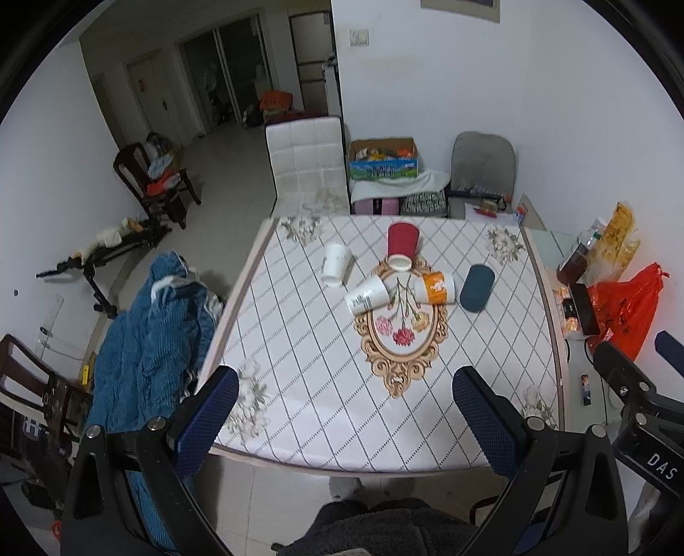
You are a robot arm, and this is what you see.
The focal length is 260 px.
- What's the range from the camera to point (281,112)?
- 316.1 centimetres
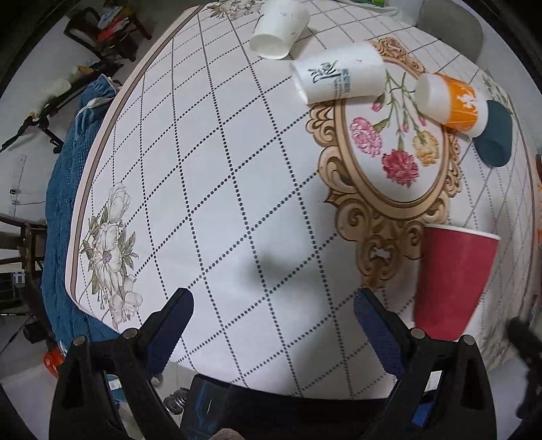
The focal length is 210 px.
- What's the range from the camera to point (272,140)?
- 33.3 centimetres
